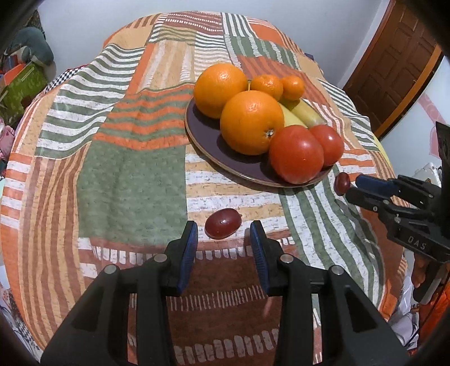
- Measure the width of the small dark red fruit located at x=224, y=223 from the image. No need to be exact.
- 2cm.
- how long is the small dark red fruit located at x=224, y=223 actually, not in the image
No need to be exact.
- 3cm.
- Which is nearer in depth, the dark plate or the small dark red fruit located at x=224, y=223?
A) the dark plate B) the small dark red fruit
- B
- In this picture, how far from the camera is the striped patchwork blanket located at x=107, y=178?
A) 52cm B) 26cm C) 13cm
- C
